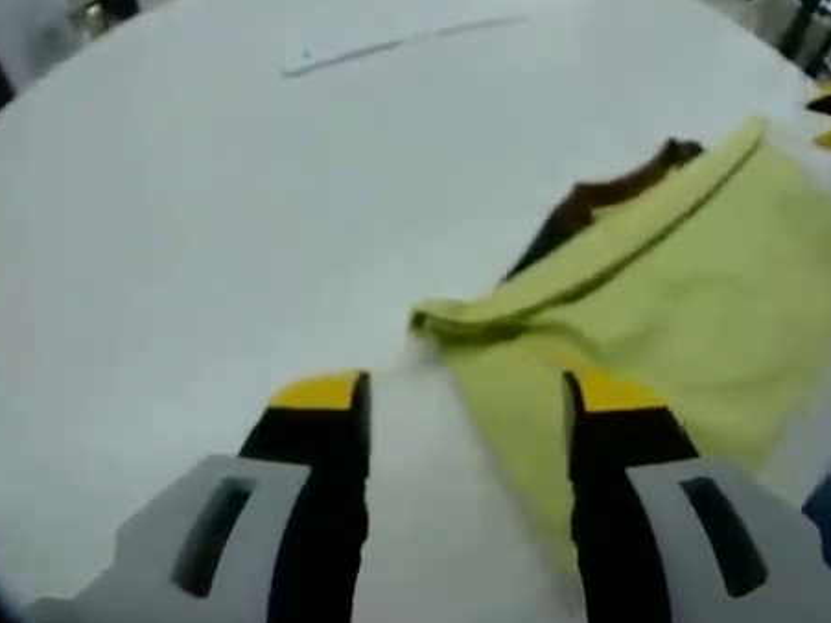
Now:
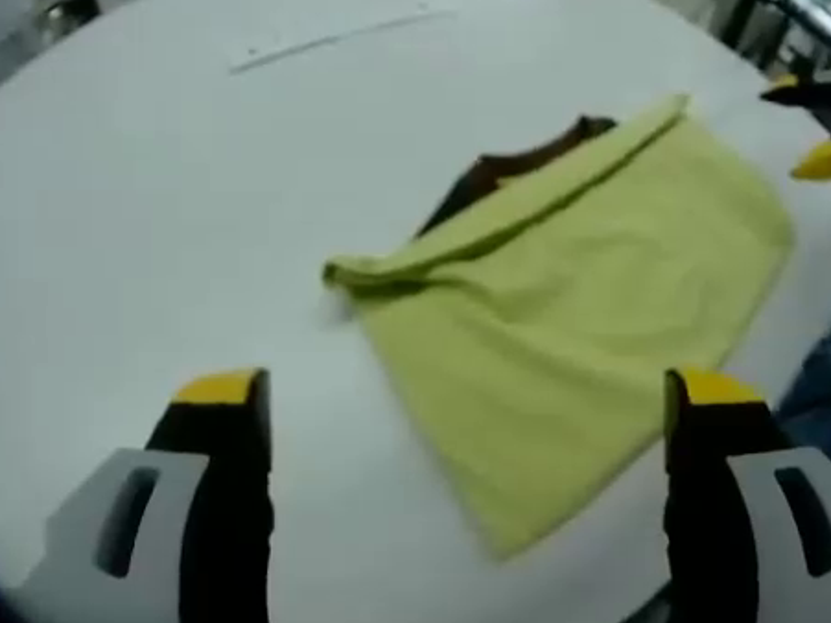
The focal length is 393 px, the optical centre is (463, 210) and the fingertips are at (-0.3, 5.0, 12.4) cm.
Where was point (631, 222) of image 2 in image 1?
[722, 259]
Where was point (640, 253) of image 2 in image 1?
[731, 293]
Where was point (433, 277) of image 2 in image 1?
[533, 322]
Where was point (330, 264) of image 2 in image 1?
[419, 312]
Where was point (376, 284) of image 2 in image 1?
[469, 332]
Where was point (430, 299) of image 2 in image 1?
[527, 345]
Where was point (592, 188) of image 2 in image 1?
[684, 222]
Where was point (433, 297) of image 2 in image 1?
[531, 343]
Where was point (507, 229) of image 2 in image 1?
[607, 269]
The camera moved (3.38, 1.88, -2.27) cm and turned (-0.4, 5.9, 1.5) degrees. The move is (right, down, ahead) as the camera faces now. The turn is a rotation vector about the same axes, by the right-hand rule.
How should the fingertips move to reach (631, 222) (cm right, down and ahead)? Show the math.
In image 1: (722, 259)
Lens distortion: too large to triangulate
Estimated depth: about 26.8 cm
Right of the camera: about 12.2 cm
Down from the camera: about 0.9 cm
From the fingertips = (right, down, depth) - fingertips = (12.2, 0.9, 26.8) - (-0.3, 5.0, 12.4) = (12.5, -4.1, 14.4) cm
Between the fingers? no
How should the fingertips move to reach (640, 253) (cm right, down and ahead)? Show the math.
In image 1: (731, 293)
Lens distortion: too large to triangulate
Estimated depth: about 25.2 cm
Right of the camera: about 12.3 cm
Down from the camera: about 3.0 cm
From the fingertips = (right, down, depth) - fingertips = (12.3, 3.0, 25.2) - (-0.3, 5.0, 12.4) = (12.6, -2.0, 12.8) cm
Between the fingers? no
